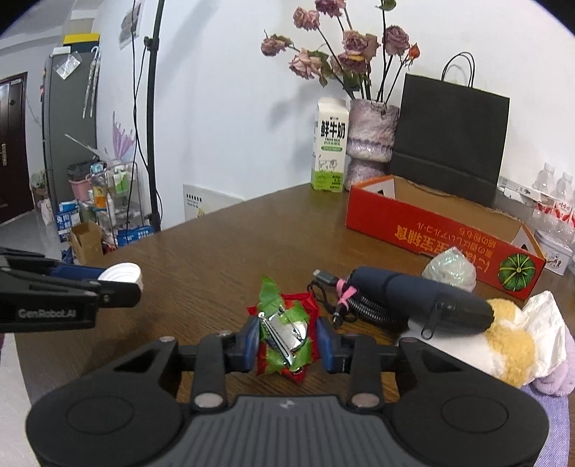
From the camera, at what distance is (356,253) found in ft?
1.181

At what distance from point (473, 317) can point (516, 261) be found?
23.0 cm

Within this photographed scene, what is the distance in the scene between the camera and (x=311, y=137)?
774 mm

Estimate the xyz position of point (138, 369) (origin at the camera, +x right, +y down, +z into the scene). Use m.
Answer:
(-0.048, 0.035, 0.070)

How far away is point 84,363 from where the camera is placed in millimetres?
160

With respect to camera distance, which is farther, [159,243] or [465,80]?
[465,80]

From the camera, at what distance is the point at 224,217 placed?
1.460 ft

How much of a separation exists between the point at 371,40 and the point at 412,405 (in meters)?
0.607

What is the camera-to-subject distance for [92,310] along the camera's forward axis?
0.372 feet

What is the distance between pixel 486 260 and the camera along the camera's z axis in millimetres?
300

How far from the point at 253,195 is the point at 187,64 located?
0.738 meters

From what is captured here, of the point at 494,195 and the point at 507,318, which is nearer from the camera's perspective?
the point at 507,318

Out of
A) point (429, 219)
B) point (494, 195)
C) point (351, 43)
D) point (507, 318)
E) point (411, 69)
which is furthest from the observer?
point (411, 69)

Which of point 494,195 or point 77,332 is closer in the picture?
point 77,332

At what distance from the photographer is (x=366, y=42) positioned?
0.393 metres

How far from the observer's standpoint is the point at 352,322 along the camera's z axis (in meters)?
0.237

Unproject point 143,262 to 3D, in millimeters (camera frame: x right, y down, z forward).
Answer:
(-181, 4, 300)

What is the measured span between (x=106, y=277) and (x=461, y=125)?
2.128 ft

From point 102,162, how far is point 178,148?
2.976ft

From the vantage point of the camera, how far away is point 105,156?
1.758 metres

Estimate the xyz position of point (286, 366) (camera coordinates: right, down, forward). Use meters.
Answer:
(-0.001, 0.059, 0.139)

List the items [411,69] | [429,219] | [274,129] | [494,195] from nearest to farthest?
[429,219] < [494,195] < [411,69] < [274,129]

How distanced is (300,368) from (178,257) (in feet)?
0.789
